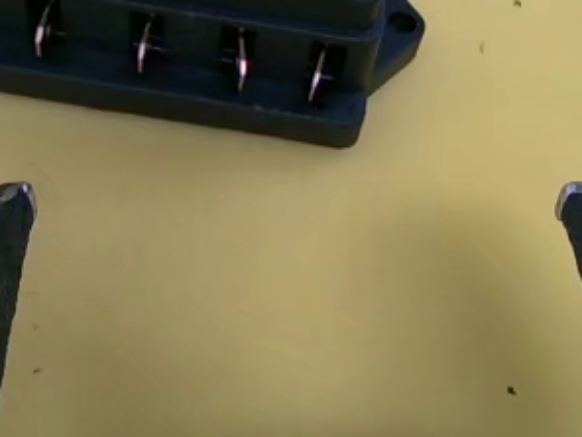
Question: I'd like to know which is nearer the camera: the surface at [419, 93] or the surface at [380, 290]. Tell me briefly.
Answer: The surface at [380, 290] is closer to the camera.

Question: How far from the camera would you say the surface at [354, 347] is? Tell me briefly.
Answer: The camera is 11.7 cm from the surface at [354, 347].

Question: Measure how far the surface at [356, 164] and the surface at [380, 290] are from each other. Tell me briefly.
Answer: It's about 2.4 cm.

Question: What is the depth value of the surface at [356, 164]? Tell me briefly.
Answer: Maybe 13.5 cm.

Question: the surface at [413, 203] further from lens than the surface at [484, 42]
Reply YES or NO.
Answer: NO

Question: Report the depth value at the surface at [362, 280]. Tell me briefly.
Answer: The depth is 12.3 cm.

